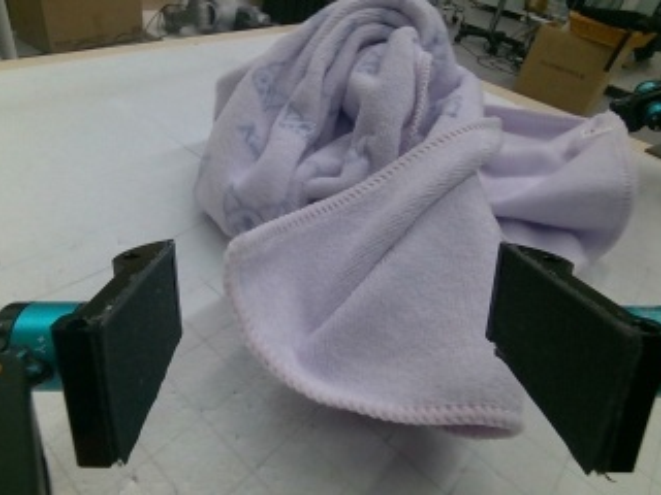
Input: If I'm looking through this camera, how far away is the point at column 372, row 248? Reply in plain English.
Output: About 5.5 inches from the camera.
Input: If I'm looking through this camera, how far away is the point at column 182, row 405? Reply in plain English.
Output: About 5.7 inches from the camera.
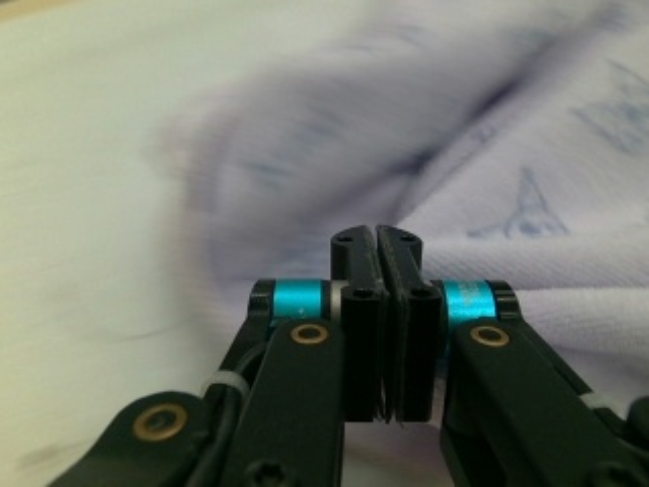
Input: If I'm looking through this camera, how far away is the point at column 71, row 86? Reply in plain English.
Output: About 8.3 inches from the camera.
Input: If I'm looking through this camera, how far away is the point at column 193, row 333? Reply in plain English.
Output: About 5.4 inches from the camera.
